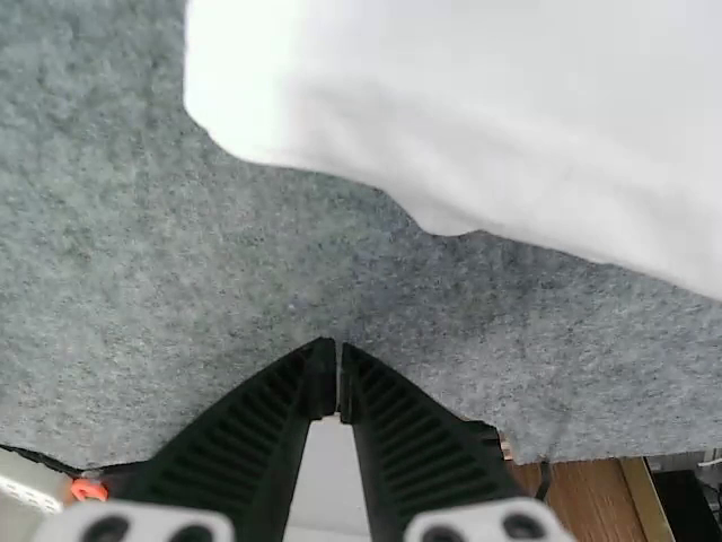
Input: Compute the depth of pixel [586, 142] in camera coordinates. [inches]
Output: around 3.4 in
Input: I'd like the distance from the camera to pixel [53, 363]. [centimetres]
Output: around 24.3 cm
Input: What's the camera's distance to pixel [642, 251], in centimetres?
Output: around 9.5 cm
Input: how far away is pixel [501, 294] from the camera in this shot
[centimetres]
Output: around 19.8 cm
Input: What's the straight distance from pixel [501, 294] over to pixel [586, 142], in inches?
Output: around 4.6 in
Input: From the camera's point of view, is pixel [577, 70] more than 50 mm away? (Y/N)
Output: Y
